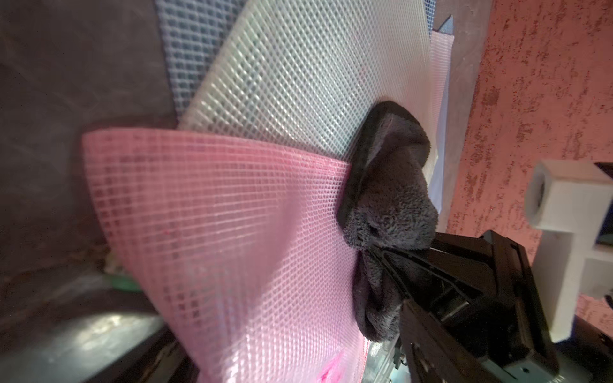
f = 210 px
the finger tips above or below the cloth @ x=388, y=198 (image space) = below
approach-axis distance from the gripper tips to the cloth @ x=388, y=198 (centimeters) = 5.8
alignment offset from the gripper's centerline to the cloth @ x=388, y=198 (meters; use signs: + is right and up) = [0.054, 0.021]
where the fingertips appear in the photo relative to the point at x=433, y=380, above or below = above
